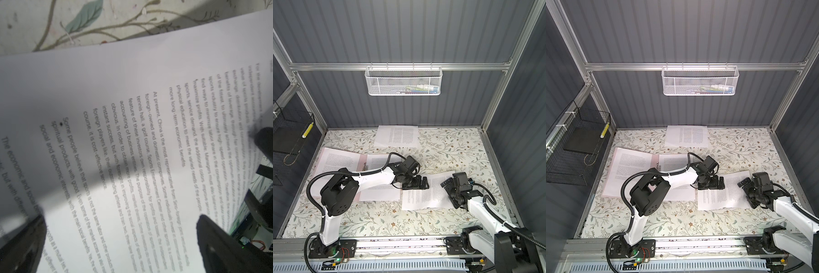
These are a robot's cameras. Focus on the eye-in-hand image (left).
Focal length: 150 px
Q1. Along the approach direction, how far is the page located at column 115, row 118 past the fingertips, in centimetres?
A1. 3.2 centimetres

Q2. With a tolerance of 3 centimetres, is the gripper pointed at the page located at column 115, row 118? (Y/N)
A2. N

